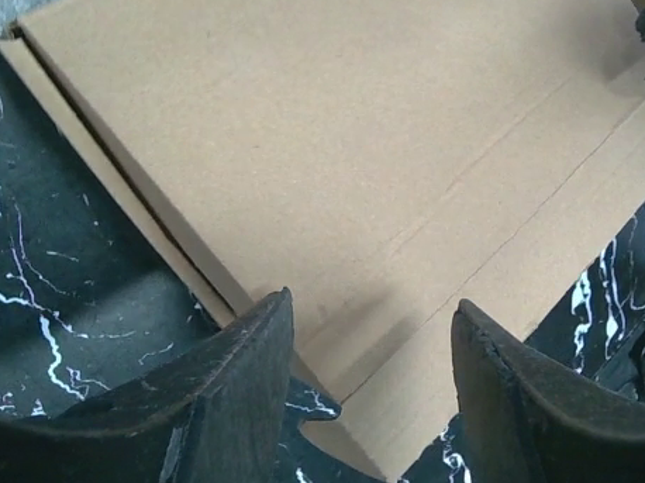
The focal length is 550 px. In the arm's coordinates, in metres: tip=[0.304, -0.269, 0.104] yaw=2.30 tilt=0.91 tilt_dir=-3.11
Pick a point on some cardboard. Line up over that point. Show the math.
Cardboard: at (378, 107)
Spot straight below the gripper: (346, 299)
Offset right in the image: about 0.021 m
Offset up in the image: about 0.054 m
Image right, in the arm's axes = (cos(yaw), sin(yaw)) = (cos(2.30), sin(2.30)) = (-0.666, 0.746)
Image up, in the arm's axes = (-sin(yaw), cos(yaw)) = (-0.746, -0.666)
Move = offset right * image right + offset up * image up = 0.021 * (-0.666, 0.746) + 0.054 * (-0.746, -0.666) = (-0.054, -0.020) m
Target = tip + move = (0.304, -0.269) + (-0.054, -0.020) = (0.250, -0.289) m
Distance to move = sqrt((-0.054)^2 + (-0.020)^2) = 0.058 m
Lined up before moving (within 0.02 m)? 0.058 >= 0.02, so no
